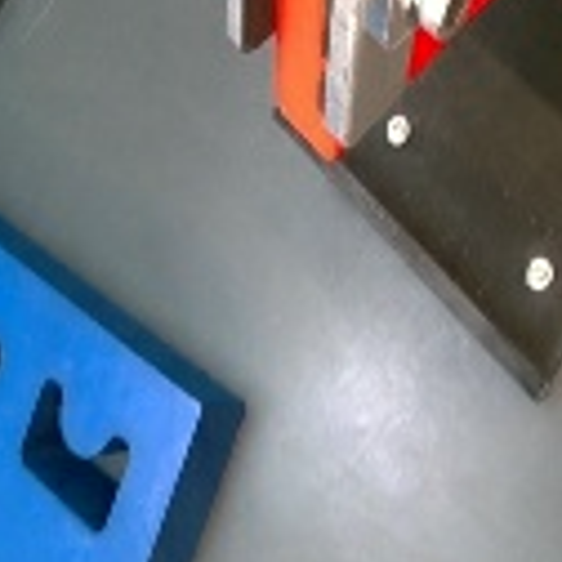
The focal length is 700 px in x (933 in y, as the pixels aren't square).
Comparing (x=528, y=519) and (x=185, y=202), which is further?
(x=185, y=202)

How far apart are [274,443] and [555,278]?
13.4 cm

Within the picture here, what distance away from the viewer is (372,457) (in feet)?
1.027

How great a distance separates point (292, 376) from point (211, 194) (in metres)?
0.080

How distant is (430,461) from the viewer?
0.305 m

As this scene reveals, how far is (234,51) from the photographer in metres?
0.352

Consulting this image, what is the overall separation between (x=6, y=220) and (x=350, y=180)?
219mm

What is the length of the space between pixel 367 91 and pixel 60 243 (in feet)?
0.939

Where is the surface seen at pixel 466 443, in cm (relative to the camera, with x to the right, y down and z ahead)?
(7.8, 5.1, 30.1)

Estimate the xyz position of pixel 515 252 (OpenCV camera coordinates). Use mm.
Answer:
(97, -9, 293)

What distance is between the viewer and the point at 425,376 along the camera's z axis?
1.011 ft

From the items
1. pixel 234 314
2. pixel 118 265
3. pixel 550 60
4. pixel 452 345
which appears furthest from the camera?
pixel 118 265

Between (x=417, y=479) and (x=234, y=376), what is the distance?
9.1 cm

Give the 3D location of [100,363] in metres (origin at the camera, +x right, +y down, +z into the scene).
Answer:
(-0.078, 0.026, 0.304)

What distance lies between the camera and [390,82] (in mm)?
130

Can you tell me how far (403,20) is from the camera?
109 mm

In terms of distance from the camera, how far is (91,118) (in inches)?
14.83

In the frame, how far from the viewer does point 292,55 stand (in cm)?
13.7

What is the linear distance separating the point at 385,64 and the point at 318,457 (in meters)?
0.215

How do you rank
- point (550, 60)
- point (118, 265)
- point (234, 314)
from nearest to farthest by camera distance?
point (550, 60) < point (234, 314) < point (118, 265)

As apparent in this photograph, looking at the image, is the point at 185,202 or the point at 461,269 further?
the point at 185,202

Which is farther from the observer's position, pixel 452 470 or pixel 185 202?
pixel 185 202

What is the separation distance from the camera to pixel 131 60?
371 mm
